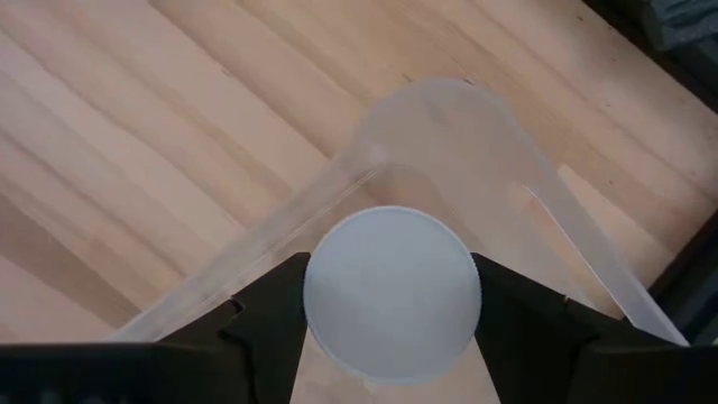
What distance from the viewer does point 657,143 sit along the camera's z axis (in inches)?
6.81

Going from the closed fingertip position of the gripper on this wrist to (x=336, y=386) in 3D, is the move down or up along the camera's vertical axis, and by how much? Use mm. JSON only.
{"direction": "down", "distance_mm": 70}

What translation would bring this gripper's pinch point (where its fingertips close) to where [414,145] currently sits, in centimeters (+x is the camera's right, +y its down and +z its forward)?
(1.6, -4.6, 6.5)

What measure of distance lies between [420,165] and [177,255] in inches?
4.89

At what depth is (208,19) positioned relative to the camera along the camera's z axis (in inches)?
6.85

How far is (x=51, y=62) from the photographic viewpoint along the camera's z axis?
17.3 centimetres

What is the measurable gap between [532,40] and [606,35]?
36 mm

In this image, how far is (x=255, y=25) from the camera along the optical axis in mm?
174

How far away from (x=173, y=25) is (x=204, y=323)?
0.545 ft

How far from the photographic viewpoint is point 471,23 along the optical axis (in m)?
0.173

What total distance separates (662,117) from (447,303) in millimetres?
167

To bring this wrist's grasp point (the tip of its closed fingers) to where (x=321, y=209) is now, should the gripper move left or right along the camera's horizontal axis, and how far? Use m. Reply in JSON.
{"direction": "left", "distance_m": 0.028}

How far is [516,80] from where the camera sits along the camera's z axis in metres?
0.173

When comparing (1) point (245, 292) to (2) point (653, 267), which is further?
(2) point (653, 267)

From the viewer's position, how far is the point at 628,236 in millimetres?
173

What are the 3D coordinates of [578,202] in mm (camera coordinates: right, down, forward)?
(105, -1, 173)

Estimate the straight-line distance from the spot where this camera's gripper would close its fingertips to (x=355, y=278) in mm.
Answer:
28

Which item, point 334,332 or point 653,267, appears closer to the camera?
point 334,332

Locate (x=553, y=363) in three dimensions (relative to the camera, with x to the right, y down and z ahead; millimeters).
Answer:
(35, 29, 65)

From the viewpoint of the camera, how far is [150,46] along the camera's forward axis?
0.174 metres

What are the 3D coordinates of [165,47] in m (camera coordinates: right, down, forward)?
(-0.093, -0.075, 0.174)

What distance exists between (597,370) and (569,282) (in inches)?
5.34

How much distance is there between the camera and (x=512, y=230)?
17.4 centimetres

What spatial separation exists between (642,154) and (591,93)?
0.038m
